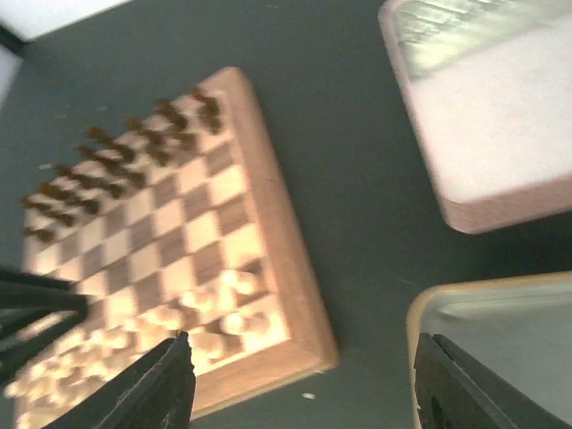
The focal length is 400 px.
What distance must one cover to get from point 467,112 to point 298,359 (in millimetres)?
209

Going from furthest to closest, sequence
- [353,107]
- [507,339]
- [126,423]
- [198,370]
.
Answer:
1. [353,107]
2. [198,370]
3. [507,339]
4. [126,423]

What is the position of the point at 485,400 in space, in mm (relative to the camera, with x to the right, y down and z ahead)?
(31, 29, 61)

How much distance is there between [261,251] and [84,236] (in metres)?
0.205

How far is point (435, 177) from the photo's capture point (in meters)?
0.273

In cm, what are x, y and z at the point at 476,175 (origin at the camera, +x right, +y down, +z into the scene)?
(12.8, -2.6, 26.4)

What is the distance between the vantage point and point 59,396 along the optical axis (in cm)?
33.1

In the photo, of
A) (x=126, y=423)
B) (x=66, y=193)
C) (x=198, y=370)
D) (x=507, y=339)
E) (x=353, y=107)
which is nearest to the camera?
(x=126, y=423)

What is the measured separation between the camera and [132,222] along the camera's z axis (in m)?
0.367

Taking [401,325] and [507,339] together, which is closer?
[507,339]

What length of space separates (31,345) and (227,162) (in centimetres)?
19.0

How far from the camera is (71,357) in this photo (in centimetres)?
34.0

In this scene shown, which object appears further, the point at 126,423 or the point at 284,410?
the point at 284,410

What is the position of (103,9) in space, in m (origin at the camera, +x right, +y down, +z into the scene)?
(-0.288, -0.324, 0.633)

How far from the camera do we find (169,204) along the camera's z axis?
0.353 meters

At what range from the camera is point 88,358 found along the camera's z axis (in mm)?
331

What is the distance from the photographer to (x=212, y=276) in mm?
304

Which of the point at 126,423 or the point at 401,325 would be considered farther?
the point at 401,325

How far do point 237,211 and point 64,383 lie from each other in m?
0.207

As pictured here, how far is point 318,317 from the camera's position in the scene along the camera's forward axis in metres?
0.262

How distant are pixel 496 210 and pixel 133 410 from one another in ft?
0.722

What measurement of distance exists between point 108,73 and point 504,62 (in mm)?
475

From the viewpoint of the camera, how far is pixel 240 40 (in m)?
0.435
